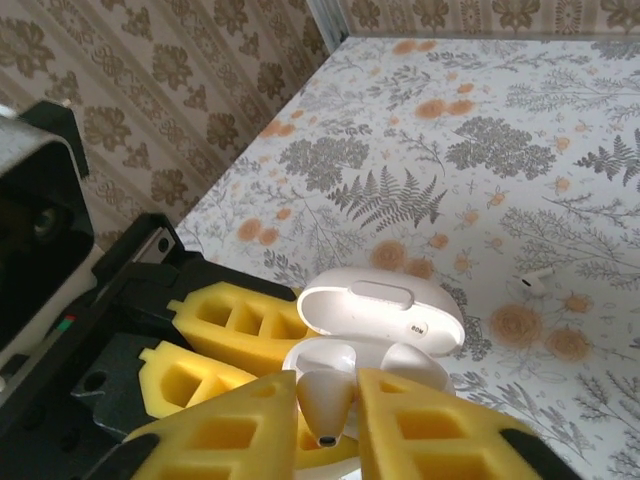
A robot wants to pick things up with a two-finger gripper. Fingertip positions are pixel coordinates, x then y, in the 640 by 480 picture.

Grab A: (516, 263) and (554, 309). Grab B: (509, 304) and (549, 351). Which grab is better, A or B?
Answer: A

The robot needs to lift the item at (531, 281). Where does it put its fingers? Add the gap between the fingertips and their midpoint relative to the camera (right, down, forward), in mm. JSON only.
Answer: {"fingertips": [[526, 267], [554, 298]], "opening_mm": 38, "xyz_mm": [197, 38, 351]}

